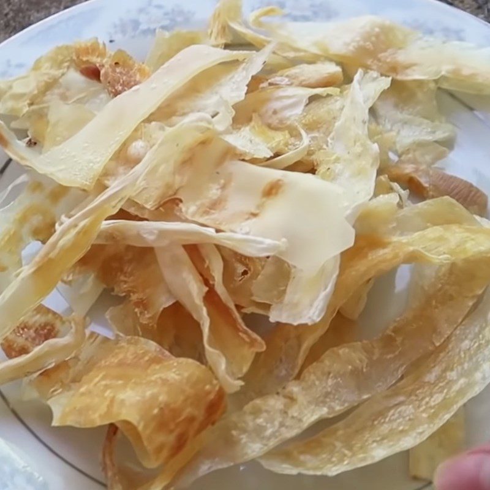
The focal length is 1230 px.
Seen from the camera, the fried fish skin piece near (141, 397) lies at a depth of 51.1 cm.
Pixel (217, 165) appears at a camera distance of 57.8 cm.
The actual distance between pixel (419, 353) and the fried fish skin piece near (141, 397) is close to 12.8 cm.
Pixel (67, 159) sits 58.2 cm from the camera.
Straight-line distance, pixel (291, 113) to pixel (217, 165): 5.9 cm.
